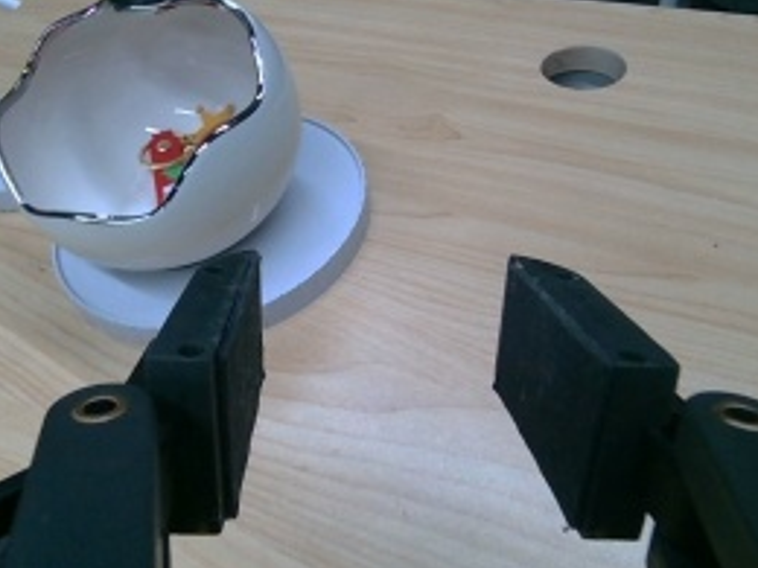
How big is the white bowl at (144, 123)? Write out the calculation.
True span ~ 12.4 cm
Edges: (46, 233), (258, 20)
Span in pixels = sqrt((258 - 46)**2 + (233 - 20)**2) = 301 px
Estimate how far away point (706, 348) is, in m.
0.25
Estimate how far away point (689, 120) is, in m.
0.34
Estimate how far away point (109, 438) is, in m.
0.06
